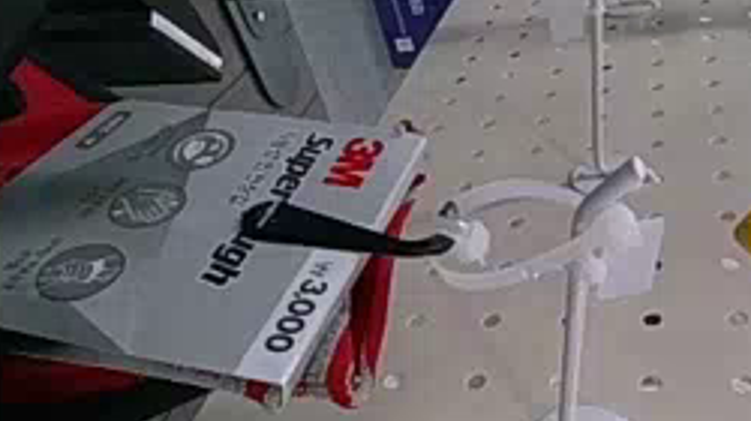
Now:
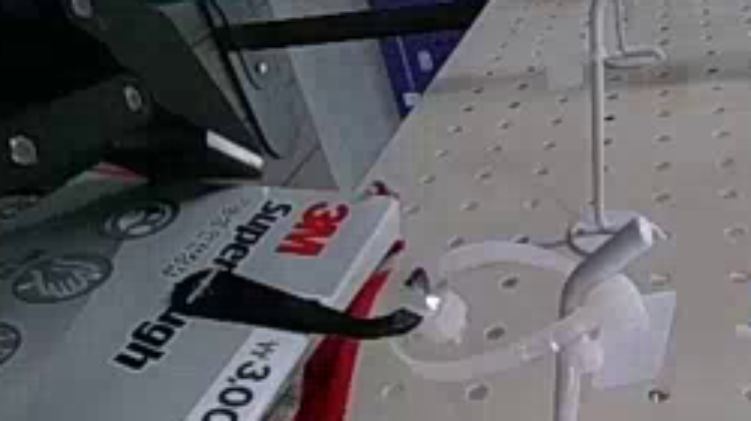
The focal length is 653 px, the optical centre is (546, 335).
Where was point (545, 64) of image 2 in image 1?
[545, 14]
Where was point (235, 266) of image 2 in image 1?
[290, 196]
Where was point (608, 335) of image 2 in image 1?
[610, 254]
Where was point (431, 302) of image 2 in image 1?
[463, 226]
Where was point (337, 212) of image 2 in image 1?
[373, 147]
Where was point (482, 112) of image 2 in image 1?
[484, 62]
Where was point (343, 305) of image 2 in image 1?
[382, 229]
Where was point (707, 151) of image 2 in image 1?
[699, 99]
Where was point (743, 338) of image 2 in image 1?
[728, 270]
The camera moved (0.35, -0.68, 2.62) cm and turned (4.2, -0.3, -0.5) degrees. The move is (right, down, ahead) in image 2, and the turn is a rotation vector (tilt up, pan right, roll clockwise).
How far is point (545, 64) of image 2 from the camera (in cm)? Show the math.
Match in image 1: (545, 14)
Lens distortion: small
Corrected for the turn = (545, 14) rotated by (-4.2, 0.3, 0.5) degrees = (551, 71)
Disparity in y = 71 - 64 = 7 px, too small to triangulate
Estimated depth ≈ 43.3 cm
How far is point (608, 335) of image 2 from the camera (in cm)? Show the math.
Match in image 1: (610, 254)
Lens distortion: small
Corrected for the turn = (610, 254) rotated by (-4.2, 0.3, 0.5) degrees = (614, 303)
Disparity in y = 303 - 335 = -32 px
Pixels from centre = 303 - 335 = -32 px
Depth = (focal length × move down - pixels from centre × move ahead) / disparity = (653 × (-0.68) - (-32) × 2.62) / (-32) = (-444.04 - (-83.84)) / (-32) = -360.2 / (-32) = 11.3 cm
